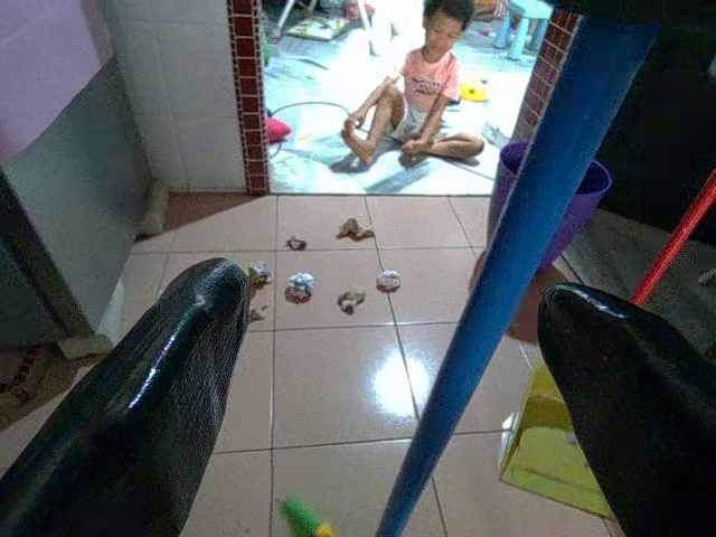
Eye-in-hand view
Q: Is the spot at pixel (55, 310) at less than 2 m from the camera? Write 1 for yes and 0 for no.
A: 1
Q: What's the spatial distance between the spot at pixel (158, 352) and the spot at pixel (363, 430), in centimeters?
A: 85.2
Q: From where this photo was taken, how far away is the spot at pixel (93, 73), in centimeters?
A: 89.1
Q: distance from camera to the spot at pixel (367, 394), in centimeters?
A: 91.4
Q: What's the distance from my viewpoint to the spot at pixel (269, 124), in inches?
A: 59.4
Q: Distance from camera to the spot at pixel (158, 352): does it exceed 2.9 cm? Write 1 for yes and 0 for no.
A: 1
